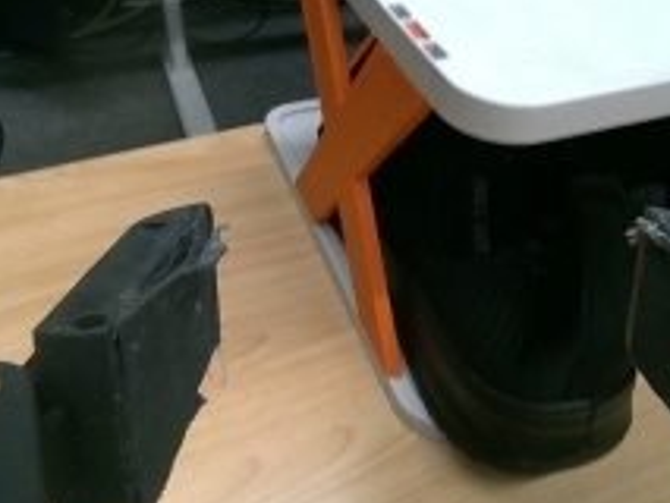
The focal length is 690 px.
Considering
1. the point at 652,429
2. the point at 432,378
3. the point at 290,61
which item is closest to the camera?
the point at 432,378

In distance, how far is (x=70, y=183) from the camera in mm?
418

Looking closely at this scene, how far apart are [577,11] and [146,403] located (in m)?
0.21

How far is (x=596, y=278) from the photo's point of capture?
231 mm

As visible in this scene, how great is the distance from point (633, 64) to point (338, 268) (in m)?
0.19

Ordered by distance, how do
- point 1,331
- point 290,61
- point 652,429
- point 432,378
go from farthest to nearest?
point 290,61, point 1,331, point 652,429, point 432,378

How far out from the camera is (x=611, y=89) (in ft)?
0.62

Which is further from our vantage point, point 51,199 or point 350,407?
point 51,199

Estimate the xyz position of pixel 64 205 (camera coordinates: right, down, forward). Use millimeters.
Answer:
(-158, -27, 404)

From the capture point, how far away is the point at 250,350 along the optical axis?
33.5 centimetres

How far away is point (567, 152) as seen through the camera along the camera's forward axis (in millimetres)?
304

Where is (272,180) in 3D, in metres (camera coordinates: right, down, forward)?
(-0.039, -0.044, 0.425)

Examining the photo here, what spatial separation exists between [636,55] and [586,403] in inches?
4.93

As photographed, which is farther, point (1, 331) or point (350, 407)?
point (1, 331)

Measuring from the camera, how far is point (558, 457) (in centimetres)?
25.9

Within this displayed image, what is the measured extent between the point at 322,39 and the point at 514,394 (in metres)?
0.16

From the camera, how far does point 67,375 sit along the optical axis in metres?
0.07

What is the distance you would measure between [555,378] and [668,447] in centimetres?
9.7

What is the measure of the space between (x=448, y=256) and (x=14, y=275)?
0.23 meters

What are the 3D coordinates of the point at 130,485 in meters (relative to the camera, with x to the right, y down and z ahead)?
(-0.021, 0.025, 0.074)

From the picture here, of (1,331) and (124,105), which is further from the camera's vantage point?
(124,105)

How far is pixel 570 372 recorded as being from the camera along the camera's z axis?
0.24 m

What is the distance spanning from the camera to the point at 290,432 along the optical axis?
30.5cm
